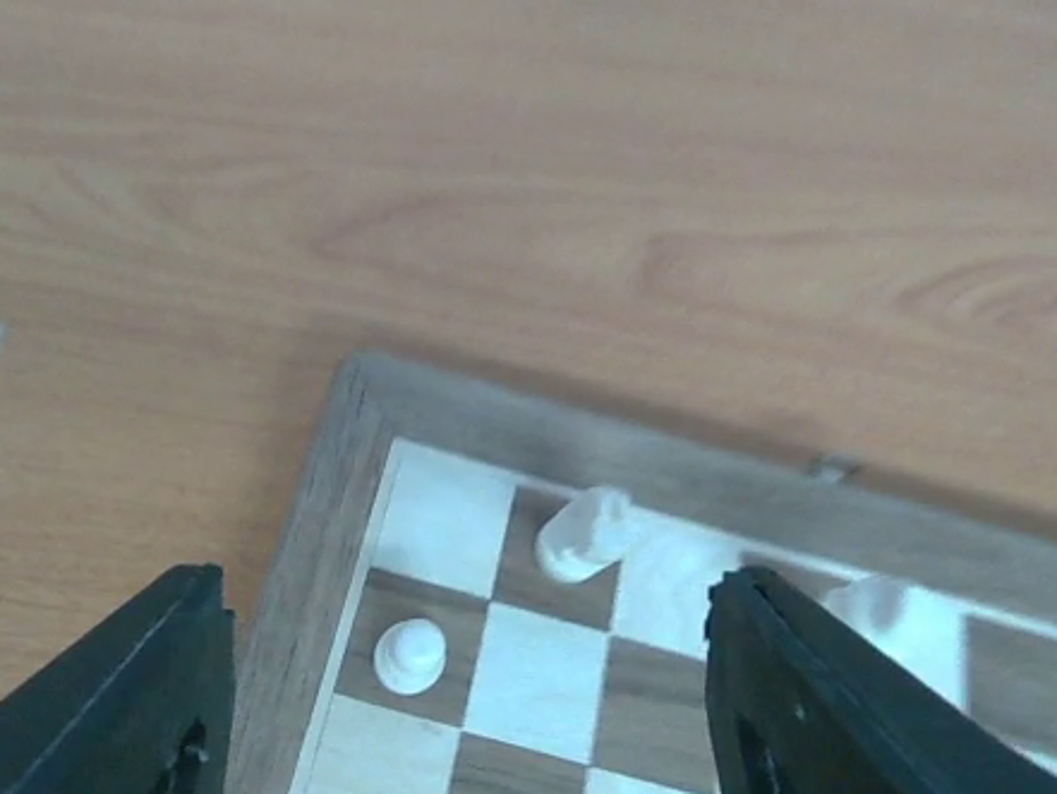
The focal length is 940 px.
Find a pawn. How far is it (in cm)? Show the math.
Position in the image: (411, 648)
Endpoints: (375, 657), (444, 657)
Size in pixels = 444 - 375 = 69 px
Physical size ≈ 1.6 cm
Depth = focal length * physical size / size in pixels = 940 * 1.6 / 69 = 21.8 cm
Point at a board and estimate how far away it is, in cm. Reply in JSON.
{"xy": [554, 740], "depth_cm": 21.5}
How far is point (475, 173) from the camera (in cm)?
31.5
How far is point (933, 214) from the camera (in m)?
0.334
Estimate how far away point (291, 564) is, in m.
0.225
